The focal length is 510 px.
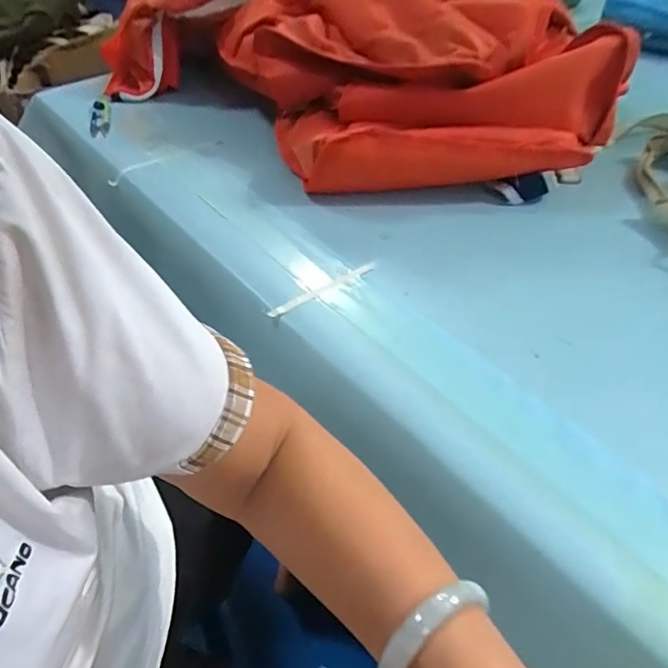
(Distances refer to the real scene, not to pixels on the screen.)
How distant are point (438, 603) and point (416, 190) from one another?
509 millimetres

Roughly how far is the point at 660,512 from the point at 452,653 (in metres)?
0.214

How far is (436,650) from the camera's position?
0.208 meters

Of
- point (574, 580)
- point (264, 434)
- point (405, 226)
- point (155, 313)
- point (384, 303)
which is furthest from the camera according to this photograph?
point (405, 226)

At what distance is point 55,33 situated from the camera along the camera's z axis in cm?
114.4

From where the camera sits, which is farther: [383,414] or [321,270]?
[321,270]

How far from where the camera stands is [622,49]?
1.841 feet

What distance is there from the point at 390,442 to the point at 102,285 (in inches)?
10.40

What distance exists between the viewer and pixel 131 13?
2.413 feet

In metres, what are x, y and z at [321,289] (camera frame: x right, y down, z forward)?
(-0.014, -0.042, 0.515)

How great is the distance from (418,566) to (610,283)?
0.371 m

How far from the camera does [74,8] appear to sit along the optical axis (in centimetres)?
116.5

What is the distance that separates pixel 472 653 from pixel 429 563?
0.048 metres

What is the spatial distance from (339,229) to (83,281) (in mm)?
409

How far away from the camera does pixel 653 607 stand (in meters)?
0.296

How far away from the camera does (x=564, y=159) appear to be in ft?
1.874

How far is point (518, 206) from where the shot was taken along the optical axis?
0.609 metres

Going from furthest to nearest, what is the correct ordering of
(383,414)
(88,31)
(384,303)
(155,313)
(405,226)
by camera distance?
1. (88,31)
2. (405,226)
3. (384,303)
4. (383,414)
5. (155,313)

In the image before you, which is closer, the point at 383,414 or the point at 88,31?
the point at 383,414

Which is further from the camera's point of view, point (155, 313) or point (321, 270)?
point (321, 270)

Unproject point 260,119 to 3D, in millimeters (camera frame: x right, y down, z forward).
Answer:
(-107, -301, 752)

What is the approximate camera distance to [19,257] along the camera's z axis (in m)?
0.168

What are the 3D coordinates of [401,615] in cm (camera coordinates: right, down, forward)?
(3.1, 12.8, 22.3)
